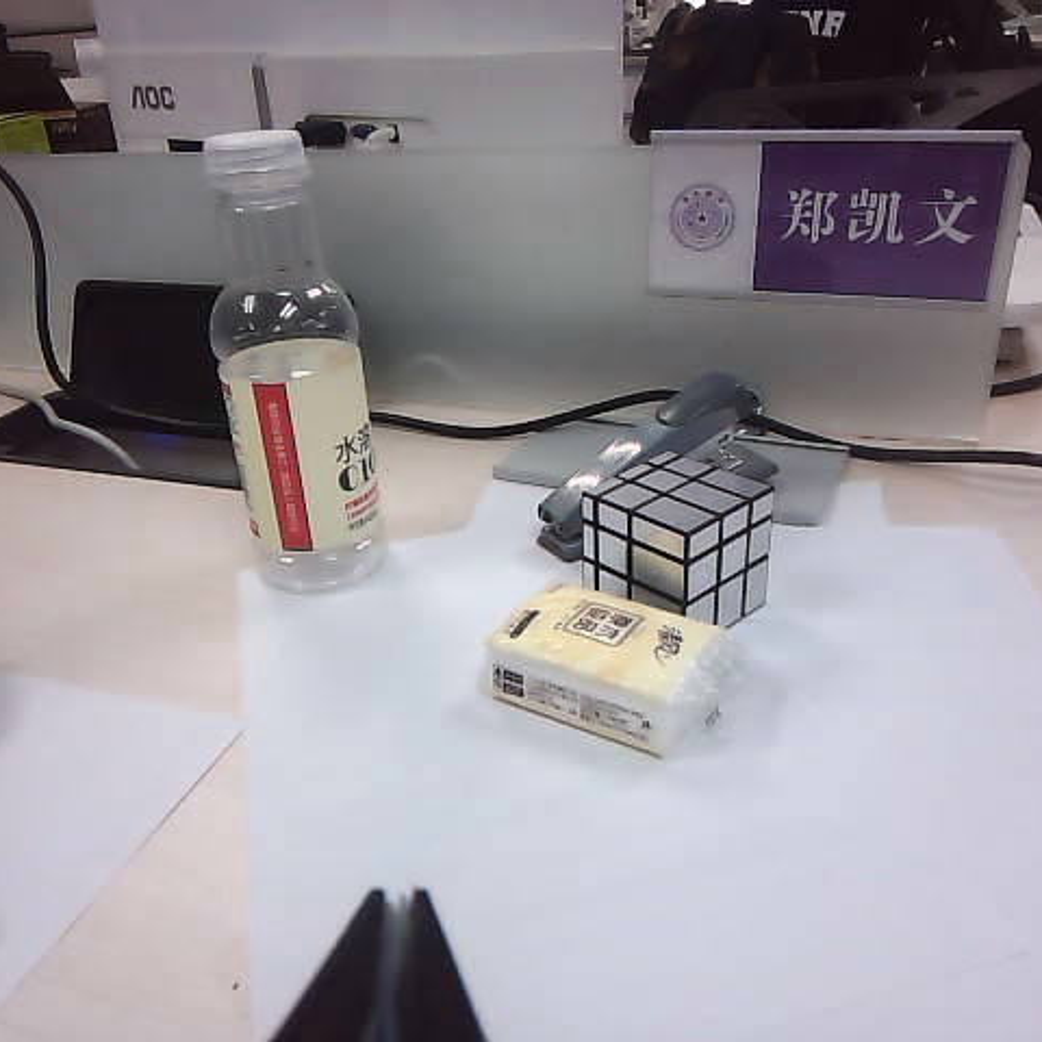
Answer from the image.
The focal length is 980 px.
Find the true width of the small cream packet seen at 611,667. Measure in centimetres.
I'd estimate 5.4 cm.
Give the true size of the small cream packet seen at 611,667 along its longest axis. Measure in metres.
It's about 0.086 m long.
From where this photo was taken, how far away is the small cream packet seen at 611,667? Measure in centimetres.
Roughly 35.6 cm.
